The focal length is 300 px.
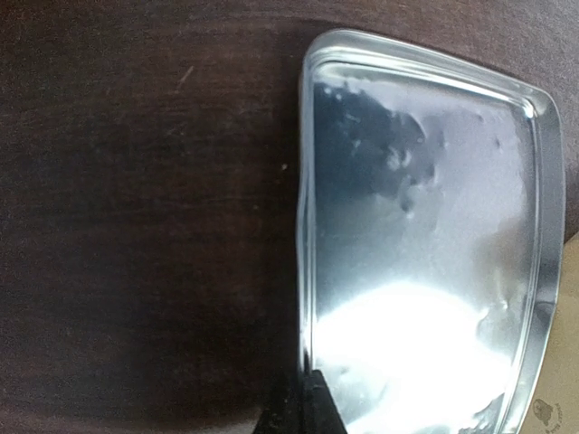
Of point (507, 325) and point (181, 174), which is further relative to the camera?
point (507, 325)

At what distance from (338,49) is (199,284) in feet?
0.275

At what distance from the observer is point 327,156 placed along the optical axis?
0.088 metres

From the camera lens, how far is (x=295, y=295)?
0.298ft

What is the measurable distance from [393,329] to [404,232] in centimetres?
3.5

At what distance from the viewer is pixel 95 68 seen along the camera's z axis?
0.227 feet

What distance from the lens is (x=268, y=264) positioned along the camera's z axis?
0.288 ft

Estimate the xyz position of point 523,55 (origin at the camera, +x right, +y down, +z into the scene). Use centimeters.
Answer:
(10.8, -8.2, 10.2)

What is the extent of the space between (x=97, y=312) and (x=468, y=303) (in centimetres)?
13.4

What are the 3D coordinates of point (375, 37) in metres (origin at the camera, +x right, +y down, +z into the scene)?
(0.026, -0.063, 0.086)

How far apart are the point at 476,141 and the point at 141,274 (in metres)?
0.125

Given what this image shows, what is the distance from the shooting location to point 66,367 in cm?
7.6

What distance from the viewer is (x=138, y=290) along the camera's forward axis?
0.080m

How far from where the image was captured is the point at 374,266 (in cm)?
9.5

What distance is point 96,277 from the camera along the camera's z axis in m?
0.077

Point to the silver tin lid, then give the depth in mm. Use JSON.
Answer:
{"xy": [425, 226], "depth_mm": 98}

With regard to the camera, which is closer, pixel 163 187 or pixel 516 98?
pixel 163 187
